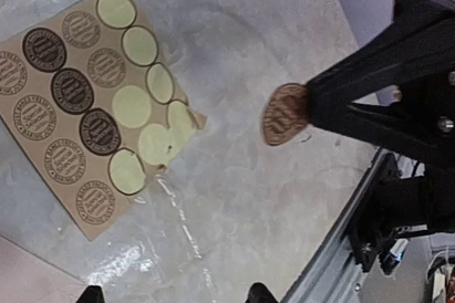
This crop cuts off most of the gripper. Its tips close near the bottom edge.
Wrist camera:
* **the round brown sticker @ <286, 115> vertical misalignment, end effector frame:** up 23mm
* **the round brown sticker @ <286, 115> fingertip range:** 78mm
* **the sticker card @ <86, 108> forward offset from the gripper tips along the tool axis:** 134mm
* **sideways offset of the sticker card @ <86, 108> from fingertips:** left 48mm
